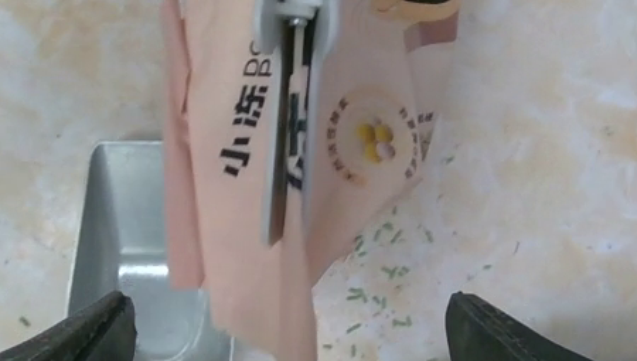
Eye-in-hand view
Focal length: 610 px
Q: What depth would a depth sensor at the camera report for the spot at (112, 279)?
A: 32 cm
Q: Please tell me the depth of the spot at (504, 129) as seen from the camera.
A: 34 cm
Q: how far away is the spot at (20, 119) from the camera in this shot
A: 31 cm
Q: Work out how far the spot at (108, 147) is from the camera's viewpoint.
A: 29 cm
